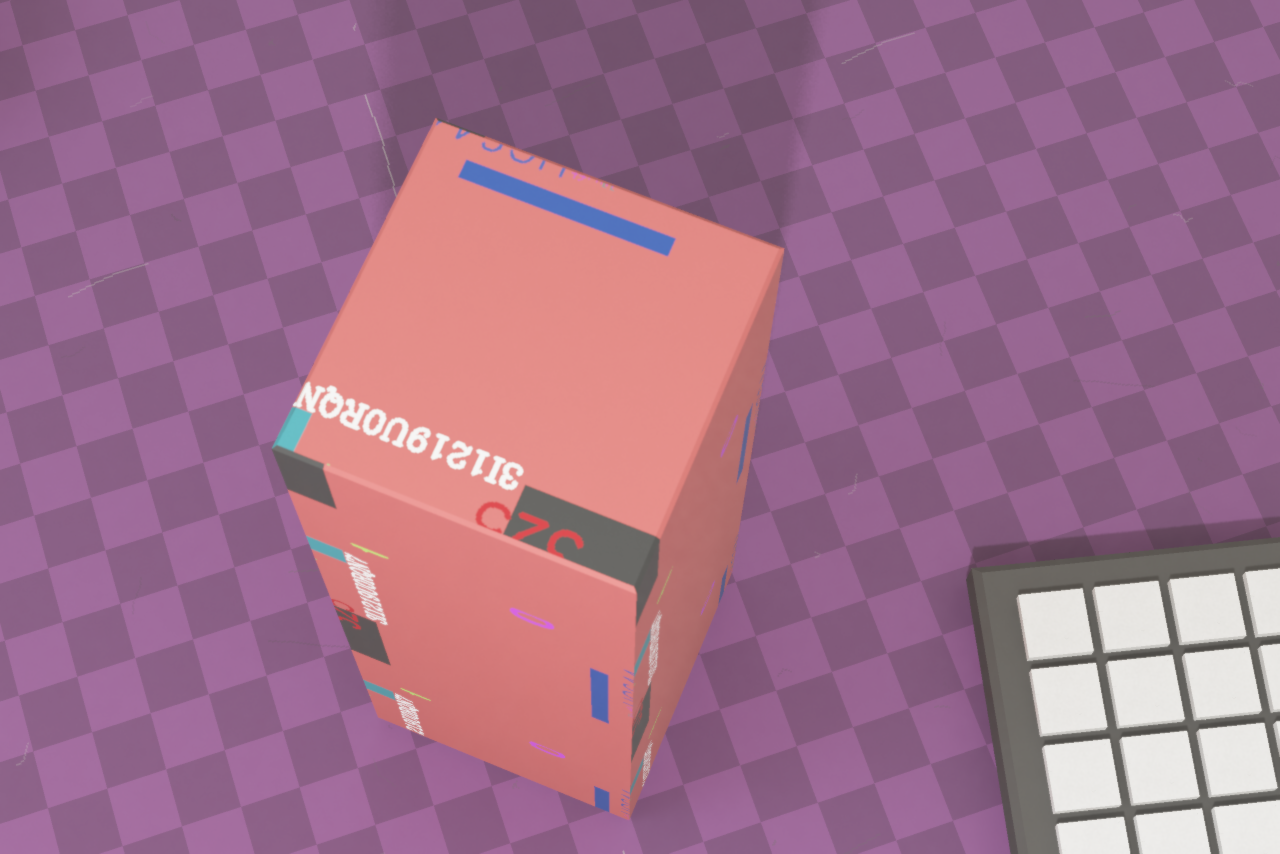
Query: What depth does the camera see the box at (533, 458) at?
Result: 16in, roughly.
Query: Is the spot at (431, 139) or is the spot at (693, 732) the farther one from the camera?
Result: It's the spot at (693, 732).
Query: Distance, the box at (533, 458) to the spot at (540, 134)?
Result: My estimate is 10in.
